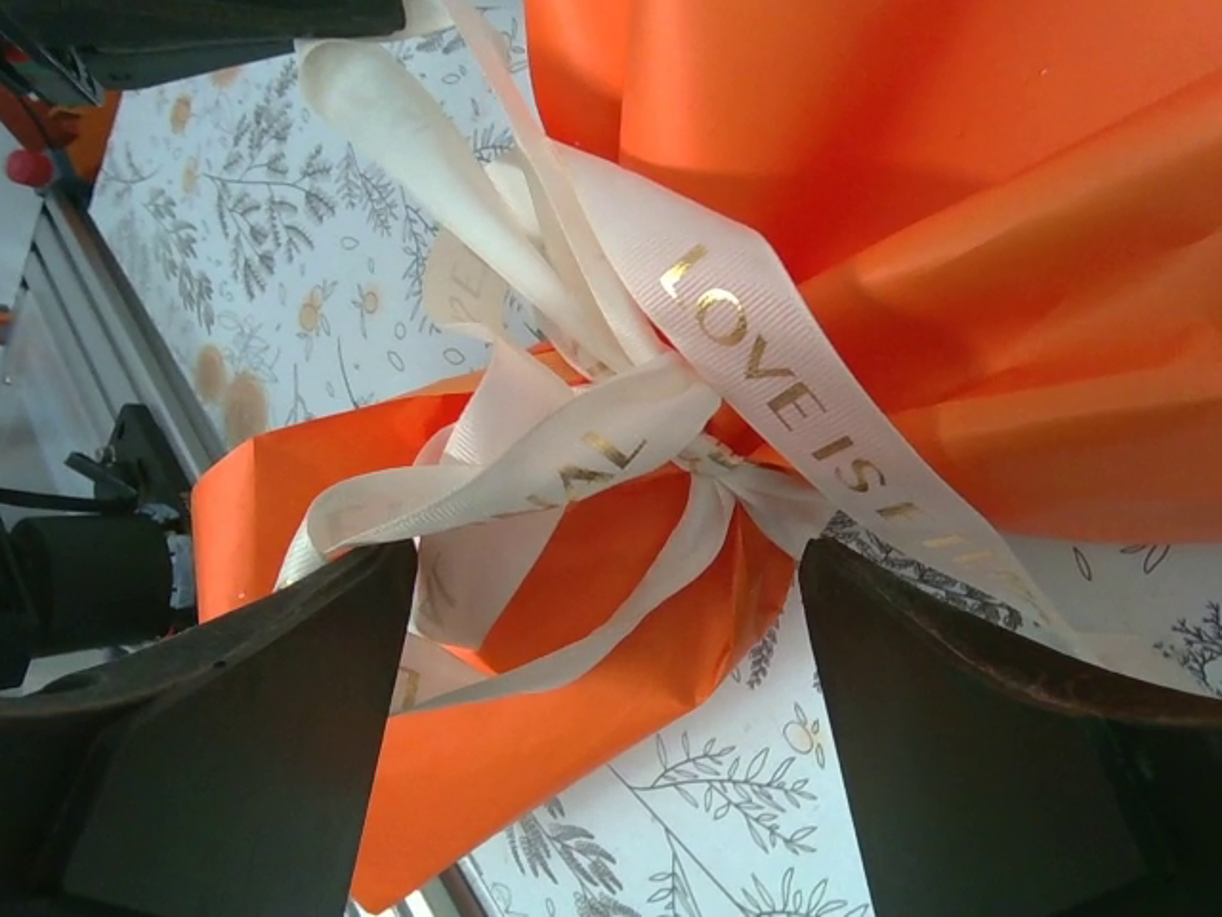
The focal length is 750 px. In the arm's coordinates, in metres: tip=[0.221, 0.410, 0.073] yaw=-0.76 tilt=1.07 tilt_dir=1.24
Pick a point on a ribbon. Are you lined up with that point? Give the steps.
Ribbon: at (764, 363)
Where the gripper would land if lowered vertically: (638, 549)
Gap right in the picture ≈ 0.040 m
Gap up in the picture ≈ 0.032 m
Picture right, in the arm's axes = (cos(yaw), sin(yaw)) = (cos(-0.76), sin(-0.76)) = (0.725, -0.689)
Picture up, in the arm's axes = (-sin(yaw), cos(yaw)) = (0.689, 0.725)
Move = gap right × picture right + gap up × picture up = 0.040 × (0.725, -0.689) + 0.032 × (0.689, 0.725) = (0.051, -0.004) m
Goal = tip + move = (0.221, 0.410) + (0.051, -0.004) = (0.272, 0.406) m
Distance to move = √(0.051² + (-0.004)²) = 0.051 m
Lined up (within 0.02 m)? 0.051 ≥ 0.02, so no
